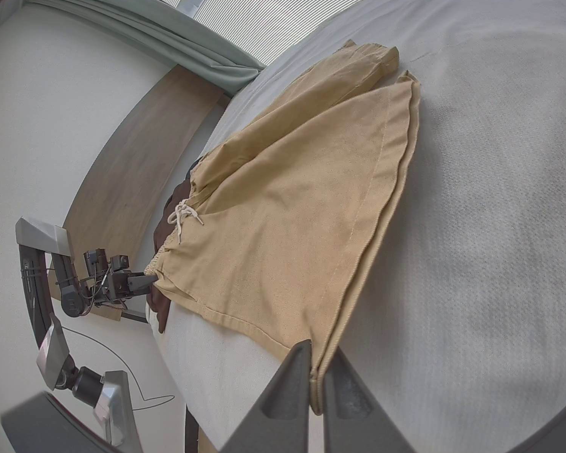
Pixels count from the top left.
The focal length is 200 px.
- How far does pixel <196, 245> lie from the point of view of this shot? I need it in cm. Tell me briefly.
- Maybe 28.9 centimeters.
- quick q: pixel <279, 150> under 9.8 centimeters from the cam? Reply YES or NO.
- NO
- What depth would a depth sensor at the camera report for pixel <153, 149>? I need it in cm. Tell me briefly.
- Around 94.3 centimeters.
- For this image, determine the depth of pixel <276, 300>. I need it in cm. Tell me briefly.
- Around 14.6 centimeters.
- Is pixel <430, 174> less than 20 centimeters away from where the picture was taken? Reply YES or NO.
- YES
